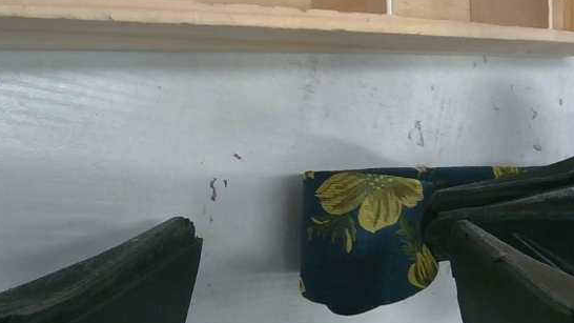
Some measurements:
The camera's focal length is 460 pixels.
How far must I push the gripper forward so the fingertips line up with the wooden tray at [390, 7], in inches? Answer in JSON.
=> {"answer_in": 2.6}
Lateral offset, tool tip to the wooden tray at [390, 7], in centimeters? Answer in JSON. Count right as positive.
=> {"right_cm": 2.3}
